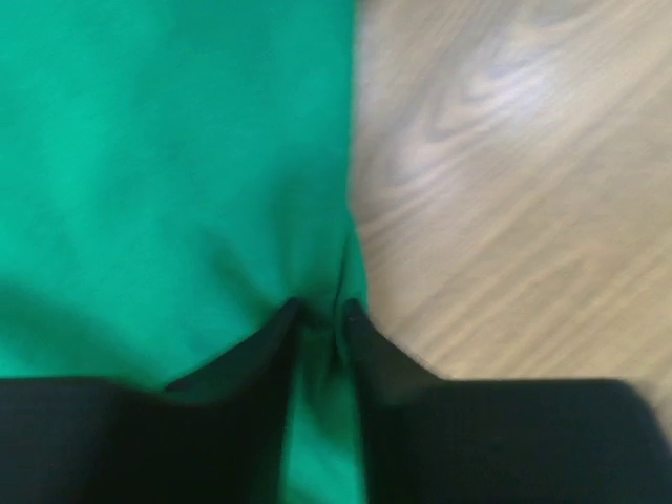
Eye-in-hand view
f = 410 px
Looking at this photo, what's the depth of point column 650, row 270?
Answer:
Its depth is about 0.156 metres.
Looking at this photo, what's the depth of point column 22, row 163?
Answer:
Its depth is about 0.126 metres.
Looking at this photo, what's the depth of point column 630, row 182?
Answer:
Its depth is about 0.145 metres.
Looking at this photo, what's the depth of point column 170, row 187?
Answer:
Its depth is about 0.131 metres.
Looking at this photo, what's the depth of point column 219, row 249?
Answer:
Its depth is about 0.138 metres.
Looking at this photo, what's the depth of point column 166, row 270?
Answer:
Its depth is about 0.140 metres.
